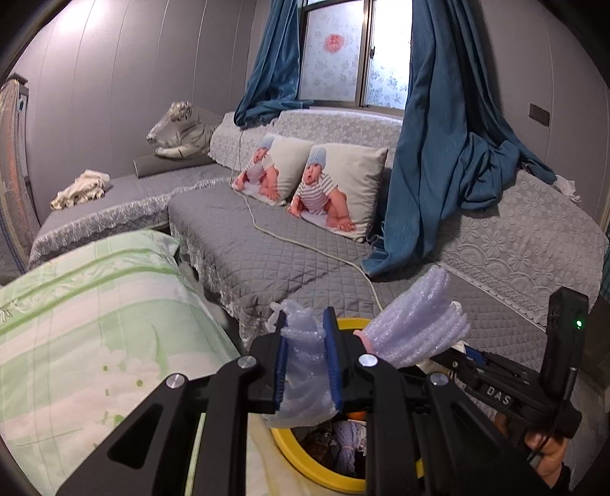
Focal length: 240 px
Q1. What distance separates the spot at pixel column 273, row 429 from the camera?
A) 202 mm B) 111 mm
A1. A

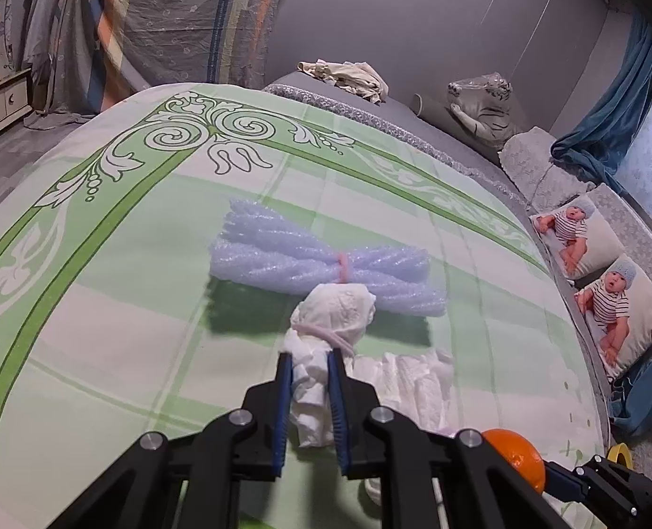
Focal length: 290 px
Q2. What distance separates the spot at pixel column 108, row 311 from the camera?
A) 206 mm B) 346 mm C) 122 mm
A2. C

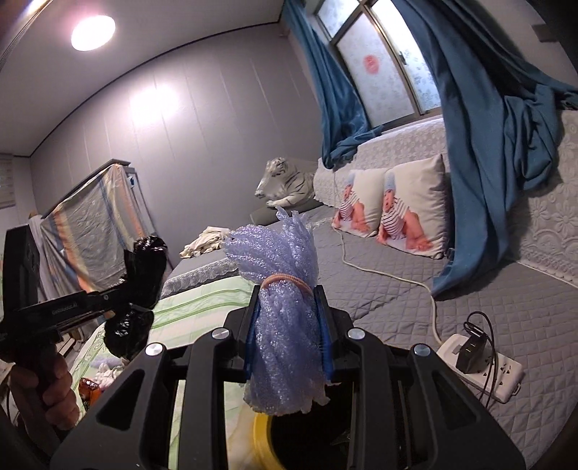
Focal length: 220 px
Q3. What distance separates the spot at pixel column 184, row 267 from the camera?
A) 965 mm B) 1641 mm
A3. B

